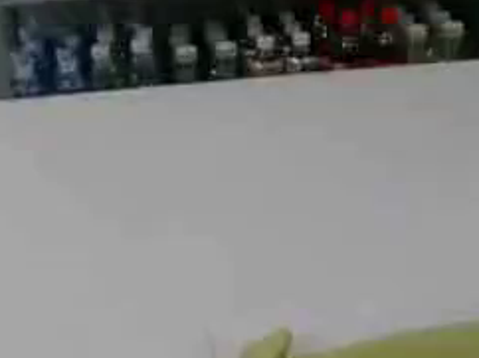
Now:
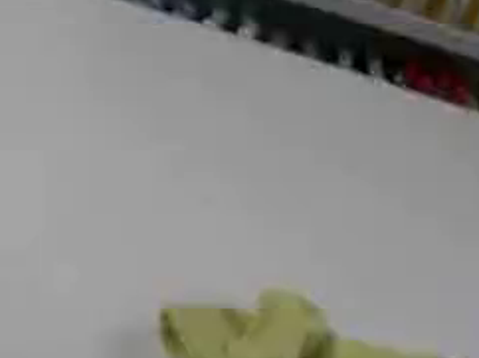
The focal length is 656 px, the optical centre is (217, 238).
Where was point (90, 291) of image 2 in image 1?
out of view
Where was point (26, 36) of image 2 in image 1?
out of view
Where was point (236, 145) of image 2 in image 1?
[167, 281]
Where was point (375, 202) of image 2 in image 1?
[385, 288]
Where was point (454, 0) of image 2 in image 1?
out of view
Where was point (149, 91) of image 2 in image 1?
[27, 242]
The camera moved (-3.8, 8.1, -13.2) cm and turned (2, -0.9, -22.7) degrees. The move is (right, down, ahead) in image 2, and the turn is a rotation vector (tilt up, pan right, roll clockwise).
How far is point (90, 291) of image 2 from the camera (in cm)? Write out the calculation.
Match in image 1: out of view, so can't triangulate
Depth by eye ≈ 27.5 cm
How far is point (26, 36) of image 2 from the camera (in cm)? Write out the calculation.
Match in image 1: out of view, so can't triangulate
Depth by eye ≈ 48.8 cm
